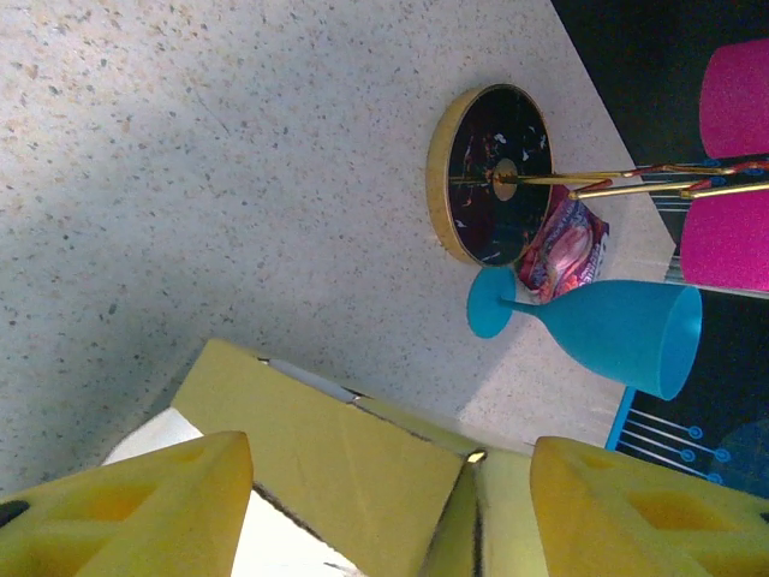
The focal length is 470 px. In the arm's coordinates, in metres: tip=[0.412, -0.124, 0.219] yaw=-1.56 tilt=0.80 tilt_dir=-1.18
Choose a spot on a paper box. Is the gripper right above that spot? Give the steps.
Paper box: at (412, 498)
Where the gripper would land: (119, 294)
Gap right in the picture ≈ 0.011 m
Gap up in the picture ≈ -0.017 m
Picture right, in the arm's axes = (cos(yaw), sin(yaw)) = (cos(-1.56), sin(-1.56)) = (0.011, -1.000)
Picture up, in the arm's axes = (-sin(yaw), cos(yaw)) = (1.000, 0.011)
Move = gap right × picture right + gap up × picture up = 0.011 × (0.011, -1.000) + (-0.017) × (1.000, 0.011) = (-0.017, -0.011) m
New position = tip + move = (0.412, -0.124) + (-0.017, -0.011) = (0.395, -0.135) m
Length of the move = √((-0.017)² + (-0.011)²) = 0.02025 m
Lined up (within 0.02 m)? 0.02025 ≥ 0.02, so no
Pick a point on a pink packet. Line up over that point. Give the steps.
Pink packet: at (561, 261)
Where the gripper would land: (119, 294)
Gap right in the picture ≈ 0.405 m
Gap up in the picture ≈ -0.020 m (measured in the arm's xy plane; from this camera angle, the point appears above the landing spot)
Picture right, in the arm's axes = (cos(yaw), sin(yaw)) = (cos(-1.56), sin(-1.56)) = (0.011, -1.000)
Picture up, in the arm's axes = (-sin(yaw), cos(yaw)) = (1.000, 0.011)
Move = gap right × picture right + gap up × picture up = 0.405 × (0.011, -1.000) + (-0.020) × (1.000, 0.011) = (-0.016, -0.405) m
New position = tip + move = (0.412, -0.124) + (-0.016, -0.405) = (0.396, -0.529) m
Length of the move = √((-0.016)² + (-0.405)²) = 0.405 m
Already lined up (within 0.02 m)? 0.405 ≥ 0.02, so no
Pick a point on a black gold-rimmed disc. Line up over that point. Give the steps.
Black gold-rimmed disc: at (489, 132)
Where the gripper would land: (119, 294)
Gap right in the picture ≈ 0.274 m
Gap up in the picture ≈ 0.098 m
Picture right, in the arm's axes = (cos(yaw), sin(yaw)) = (cos(-1.56), sin(-1.56)) = (0.011, -1.000)
Picture up, in the arm's axes = (-sin(yaw), cos(yaw)) = (1.000, 0.011)
Move = gap right × picture right + gap up × picture up = 0.274 × (0.011, -1.000) + 0.098 × (1.000, 0.011) = (0.101, -0.273) m
New position = tip + move = (0.412, -0.124) + (0.101, -0.273) = (0.513, -0.397) m
Length of the move = √(0.101² + (-0.273)²) = 0.291 m
Already lined up (within 0.02 m)? 0.291 ≥ 0.02, so no
